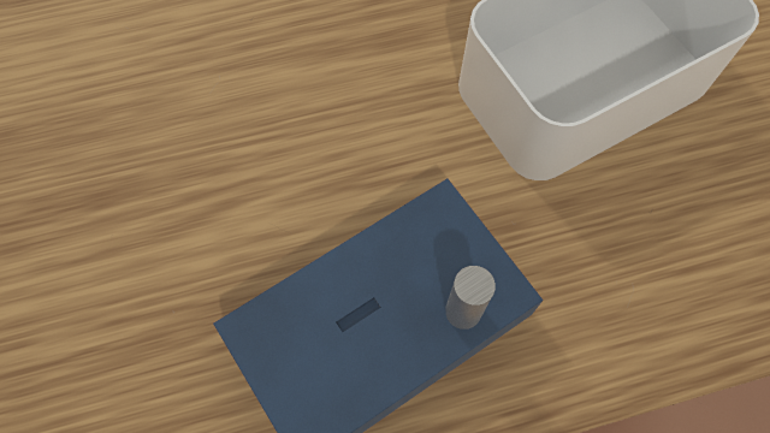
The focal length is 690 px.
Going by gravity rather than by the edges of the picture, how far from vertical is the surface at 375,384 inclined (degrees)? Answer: 90
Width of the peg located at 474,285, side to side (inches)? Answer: 0.7
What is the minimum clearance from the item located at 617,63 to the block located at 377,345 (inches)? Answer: 1.9
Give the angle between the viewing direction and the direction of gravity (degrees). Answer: 23
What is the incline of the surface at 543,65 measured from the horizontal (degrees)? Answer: 0
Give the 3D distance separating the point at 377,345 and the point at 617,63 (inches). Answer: 9.7
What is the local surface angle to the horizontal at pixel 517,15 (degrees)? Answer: 90
